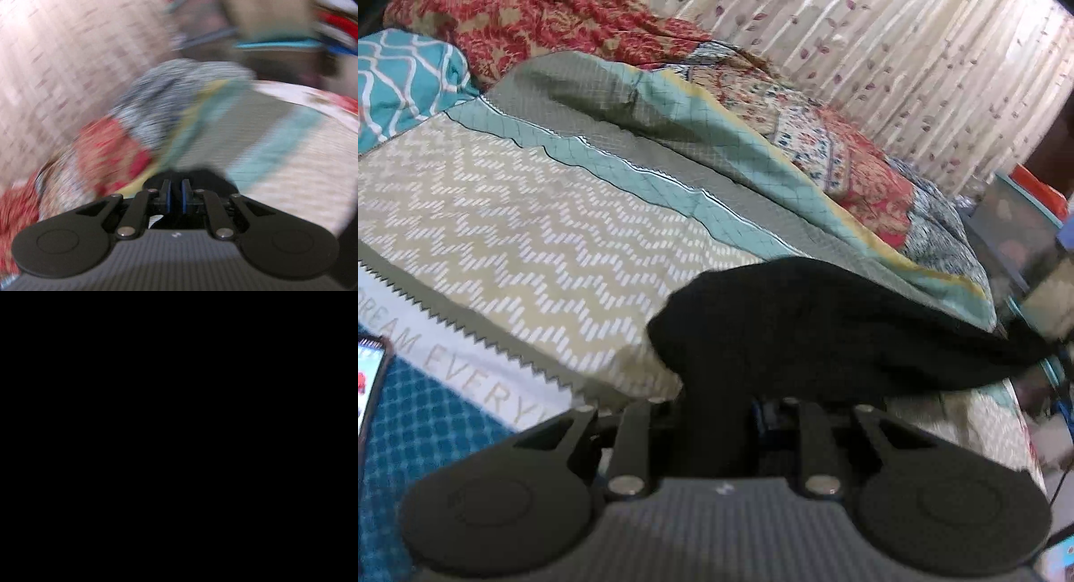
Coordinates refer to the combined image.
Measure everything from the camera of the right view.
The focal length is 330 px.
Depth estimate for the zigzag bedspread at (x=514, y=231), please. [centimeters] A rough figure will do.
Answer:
26 centimeters
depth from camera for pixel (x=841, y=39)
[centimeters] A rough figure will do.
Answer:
87 centimeters
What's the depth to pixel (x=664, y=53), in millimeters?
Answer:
634 millimeters
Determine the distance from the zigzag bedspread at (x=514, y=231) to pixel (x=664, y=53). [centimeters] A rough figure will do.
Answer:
67 centimeters
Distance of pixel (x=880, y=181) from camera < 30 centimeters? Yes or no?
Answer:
no
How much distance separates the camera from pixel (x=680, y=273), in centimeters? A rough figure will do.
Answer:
33 centimeters
